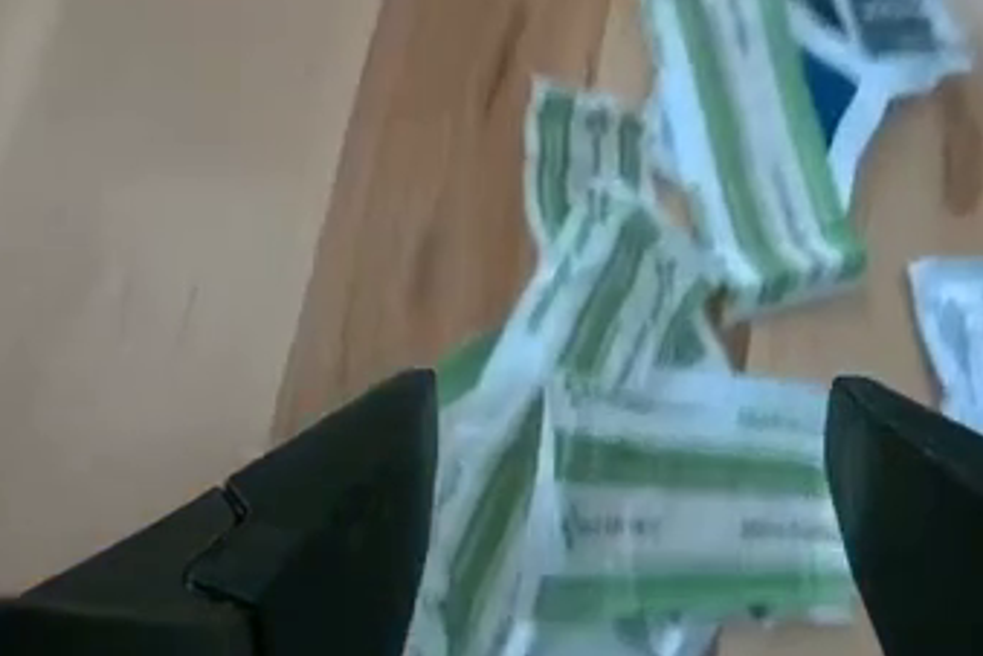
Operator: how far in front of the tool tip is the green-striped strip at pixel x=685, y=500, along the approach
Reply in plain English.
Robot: Estimated 4.4 centimeters.
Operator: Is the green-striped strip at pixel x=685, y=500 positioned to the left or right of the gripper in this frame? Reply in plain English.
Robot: My answer: right.
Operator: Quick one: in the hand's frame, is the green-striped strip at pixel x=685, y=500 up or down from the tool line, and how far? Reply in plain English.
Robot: About 3.8 centimeters down.
